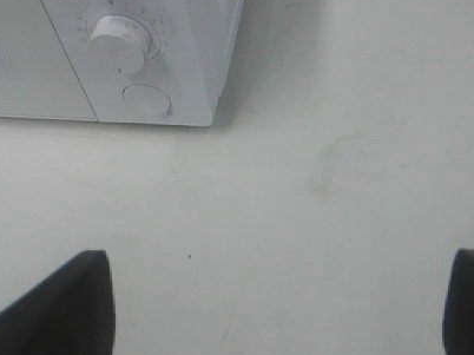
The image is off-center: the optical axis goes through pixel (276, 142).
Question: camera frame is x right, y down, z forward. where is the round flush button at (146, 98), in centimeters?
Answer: (-9.6, -3.0, 43.6)

